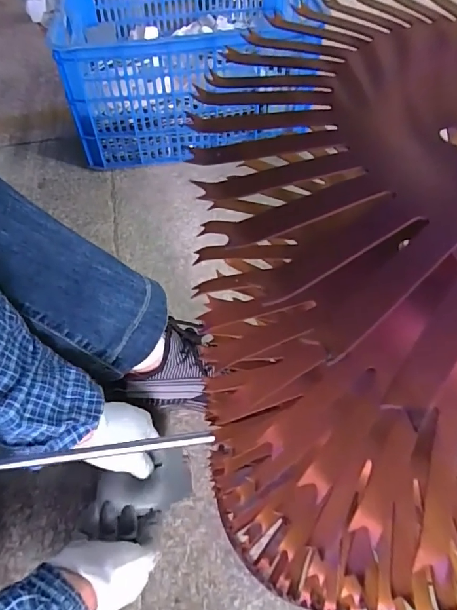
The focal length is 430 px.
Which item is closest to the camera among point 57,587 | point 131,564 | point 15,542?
point 57,587

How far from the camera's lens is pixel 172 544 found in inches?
19.77

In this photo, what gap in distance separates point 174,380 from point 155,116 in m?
0.493

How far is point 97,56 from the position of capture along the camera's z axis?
63.0cm

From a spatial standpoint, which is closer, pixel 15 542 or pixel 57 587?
pixel 57 587

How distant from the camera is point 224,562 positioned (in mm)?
497

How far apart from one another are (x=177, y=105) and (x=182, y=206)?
18.7 cm

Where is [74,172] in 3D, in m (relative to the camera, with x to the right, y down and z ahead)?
(-0.320, -0.277, 0.829)

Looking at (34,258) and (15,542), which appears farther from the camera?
(15,542)

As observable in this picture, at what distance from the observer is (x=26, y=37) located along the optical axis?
3.680ft

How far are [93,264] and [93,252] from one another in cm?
1.2

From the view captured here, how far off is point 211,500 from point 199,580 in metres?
0.073

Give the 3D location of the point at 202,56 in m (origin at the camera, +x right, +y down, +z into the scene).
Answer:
(-0.045, -0.424, 0.669)

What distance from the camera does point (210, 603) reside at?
0.480 metres

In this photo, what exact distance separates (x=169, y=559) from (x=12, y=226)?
38.4cm

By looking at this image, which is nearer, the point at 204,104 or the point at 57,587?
the point at 57,587

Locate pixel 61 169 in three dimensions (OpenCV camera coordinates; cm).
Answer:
(-34.9, -28.6, 83.4)

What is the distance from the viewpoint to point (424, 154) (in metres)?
0.148

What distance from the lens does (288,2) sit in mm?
877

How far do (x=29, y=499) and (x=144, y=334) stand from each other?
0.774ft

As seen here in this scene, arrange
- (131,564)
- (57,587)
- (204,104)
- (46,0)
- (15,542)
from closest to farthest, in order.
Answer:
(57,587)
(131,564)
(15,542)
(204,104)
(46,0)

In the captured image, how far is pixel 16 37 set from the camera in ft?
3.675

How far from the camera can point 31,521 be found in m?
0.508
